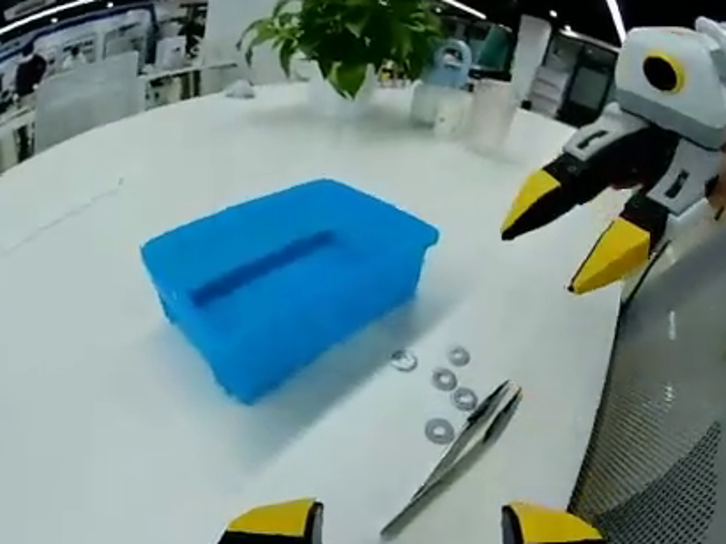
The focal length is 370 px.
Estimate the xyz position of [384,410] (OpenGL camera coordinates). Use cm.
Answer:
(1.0, -7.4, -19.1)

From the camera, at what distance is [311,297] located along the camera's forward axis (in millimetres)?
181

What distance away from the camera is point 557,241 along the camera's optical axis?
0.388 m

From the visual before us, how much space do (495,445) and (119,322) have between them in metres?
0.262

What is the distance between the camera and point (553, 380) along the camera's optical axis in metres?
0.215

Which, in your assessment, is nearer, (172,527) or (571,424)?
(172,527)

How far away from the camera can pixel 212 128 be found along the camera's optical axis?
0.649 meters

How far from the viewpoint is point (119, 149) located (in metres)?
0.571

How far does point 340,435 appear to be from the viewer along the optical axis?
0.580ft

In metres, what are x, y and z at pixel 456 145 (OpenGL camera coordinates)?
(0.168, 0.242, -0.662)

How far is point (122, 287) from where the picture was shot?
0.260 meters

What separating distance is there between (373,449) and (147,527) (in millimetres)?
123

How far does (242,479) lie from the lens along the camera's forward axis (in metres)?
0.152

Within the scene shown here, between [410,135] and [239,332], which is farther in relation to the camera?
[410,135]

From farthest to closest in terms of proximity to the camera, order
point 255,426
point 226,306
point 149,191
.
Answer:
point 149,191, point 226,306, point 255,426

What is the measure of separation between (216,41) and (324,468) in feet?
11.087

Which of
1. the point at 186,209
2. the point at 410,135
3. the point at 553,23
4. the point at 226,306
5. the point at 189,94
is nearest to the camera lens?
the point at 226,306

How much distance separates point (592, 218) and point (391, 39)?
0.466 m

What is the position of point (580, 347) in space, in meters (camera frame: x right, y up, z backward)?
(0.164, -0.054, -0.244)

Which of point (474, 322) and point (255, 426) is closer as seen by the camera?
point (255, 426)

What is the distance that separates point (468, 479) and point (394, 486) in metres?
0.038

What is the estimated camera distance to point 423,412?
19.1 cm

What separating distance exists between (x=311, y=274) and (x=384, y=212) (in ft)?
0.234
